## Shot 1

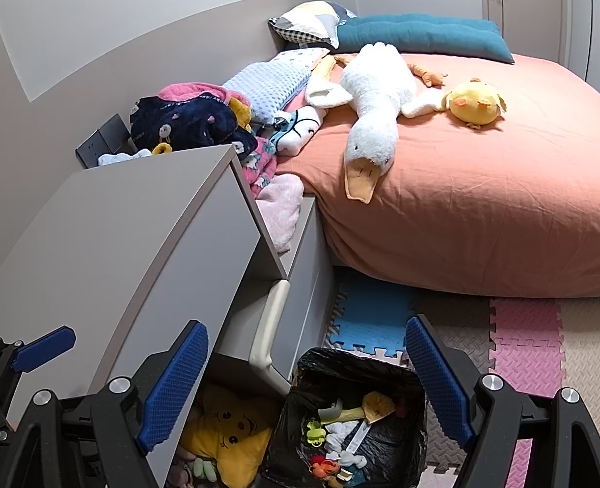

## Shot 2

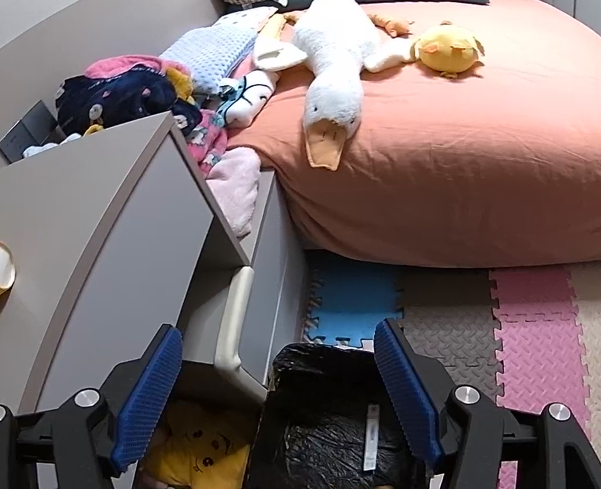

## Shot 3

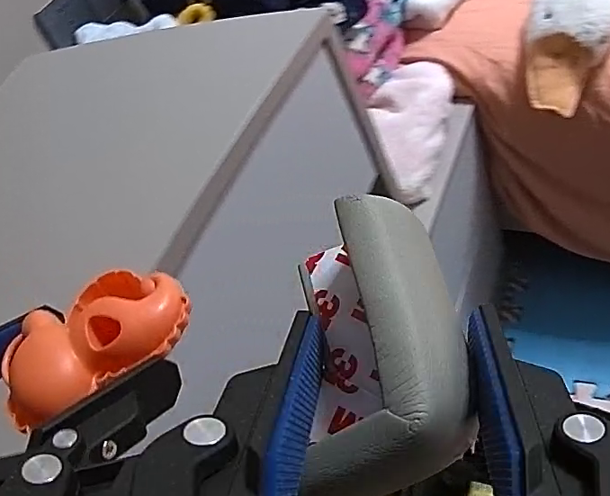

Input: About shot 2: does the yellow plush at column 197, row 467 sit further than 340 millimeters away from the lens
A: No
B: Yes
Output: B: Yes
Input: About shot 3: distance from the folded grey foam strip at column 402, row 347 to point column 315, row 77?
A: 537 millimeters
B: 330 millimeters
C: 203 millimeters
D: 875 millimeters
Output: B: 330 millimeters
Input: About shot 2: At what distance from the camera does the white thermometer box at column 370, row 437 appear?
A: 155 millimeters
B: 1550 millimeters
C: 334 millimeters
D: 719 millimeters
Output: D: 719 millimeters
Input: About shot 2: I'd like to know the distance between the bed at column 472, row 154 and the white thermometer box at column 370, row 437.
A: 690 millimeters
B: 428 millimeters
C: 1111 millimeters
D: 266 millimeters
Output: A: 690 millimeters
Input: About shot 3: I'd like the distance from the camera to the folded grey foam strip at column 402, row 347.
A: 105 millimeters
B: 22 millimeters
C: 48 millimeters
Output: A: 105 millimeters
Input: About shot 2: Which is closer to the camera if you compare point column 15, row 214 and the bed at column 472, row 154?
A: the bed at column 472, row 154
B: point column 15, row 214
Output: B: point column 15, row 214
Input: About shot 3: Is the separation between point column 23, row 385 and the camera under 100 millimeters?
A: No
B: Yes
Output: A: No
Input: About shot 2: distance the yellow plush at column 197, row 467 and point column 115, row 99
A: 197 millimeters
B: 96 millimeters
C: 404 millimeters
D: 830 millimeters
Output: D: 830 millimeters
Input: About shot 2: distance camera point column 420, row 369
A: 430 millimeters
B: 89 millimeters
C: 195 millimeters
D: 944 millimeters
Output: B: 89 millimeters
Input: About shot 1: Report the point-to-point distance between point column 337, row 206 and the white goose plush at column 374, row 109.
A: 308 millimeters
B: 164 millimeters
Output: A: 308 millimeters
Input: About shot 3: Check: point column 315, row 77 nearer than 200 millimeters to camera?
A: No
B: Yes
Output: A: No
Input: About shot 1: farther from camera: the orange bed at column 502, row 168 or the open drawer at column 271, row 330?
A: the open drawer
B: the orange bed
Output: B: the orange bed
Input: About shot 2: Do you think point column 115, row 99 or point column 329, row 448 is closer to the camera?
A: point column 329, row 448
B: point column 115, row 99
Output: B: point column 115, row 99
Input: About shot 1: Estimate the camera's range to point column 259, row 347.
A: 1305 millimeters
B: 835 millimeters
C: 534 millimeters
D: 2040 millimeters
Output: C: 534 millimeters
